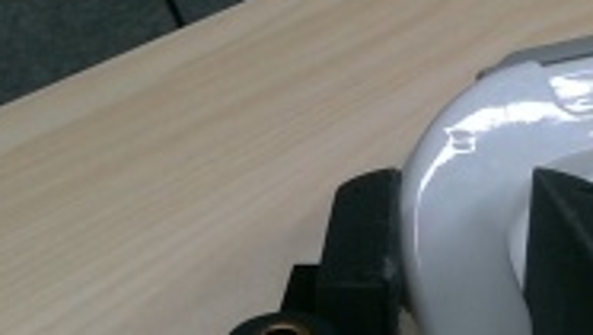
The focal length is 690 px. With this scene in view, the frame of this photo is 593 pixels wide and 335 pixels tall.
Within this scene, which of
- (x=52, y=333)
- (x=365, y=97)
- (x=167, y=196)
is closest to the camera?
(x=52, y=333)

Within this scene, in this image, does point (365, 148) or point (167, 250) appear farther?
point (365, 148)

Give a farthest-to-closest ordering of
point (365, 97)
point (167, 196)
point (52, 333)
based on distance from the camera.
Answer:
point (365, 97) > point (167, 196) > point (52, 333)

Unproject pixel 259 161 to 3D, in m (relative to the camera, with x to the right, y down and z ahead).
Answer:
(-0.013, -0.002, 0.277)

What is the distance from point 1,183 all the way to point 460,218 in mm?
204

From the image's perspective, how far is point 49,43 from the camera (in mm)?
1242

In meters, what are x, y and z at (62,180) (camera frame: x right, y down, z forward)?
(-0.086, 0.005, 0.277)

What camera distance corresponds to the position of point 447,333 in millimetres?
112

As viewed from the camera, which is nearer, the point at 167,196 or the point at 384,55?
the point at 167,196

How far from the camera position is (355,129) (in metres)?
0.284

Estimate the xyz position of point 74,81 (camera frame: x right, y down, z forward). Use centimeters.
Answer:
(-8.9, -3.5, 30.2)

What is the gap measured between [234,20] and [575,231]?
10.00 inches

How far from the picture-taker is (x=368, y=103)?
0.291 meters

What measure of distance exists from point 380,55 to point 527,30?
71 millimetres

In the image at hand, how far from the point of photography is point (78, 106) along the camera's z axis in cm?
29.5

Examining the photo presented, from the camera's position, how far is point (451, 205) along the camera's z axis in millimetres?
130

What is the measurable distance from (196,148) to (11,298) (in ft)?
0.273

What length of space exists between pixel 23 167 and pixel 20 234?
29mm

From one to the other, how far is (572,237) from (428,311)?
0.121 feet

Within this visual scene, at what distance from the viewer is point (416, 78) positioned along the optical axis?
297 mm

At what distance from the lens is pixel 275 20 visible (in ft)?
1.041

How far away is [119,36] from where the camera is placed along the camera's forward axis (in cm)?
124.4
